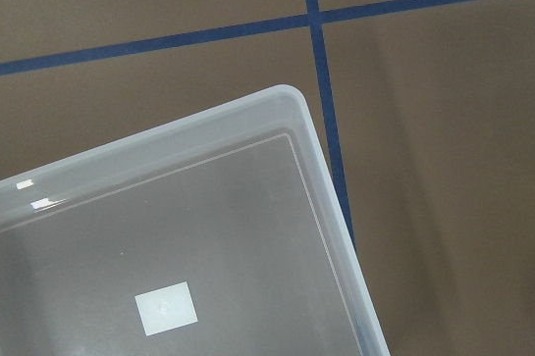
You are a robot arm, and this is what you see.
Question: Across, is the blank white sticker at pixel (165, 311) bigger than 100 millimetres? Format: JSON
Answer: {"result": false}

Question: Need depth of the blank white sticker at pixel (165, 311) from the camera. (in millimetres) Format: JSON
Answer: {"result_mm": 379}

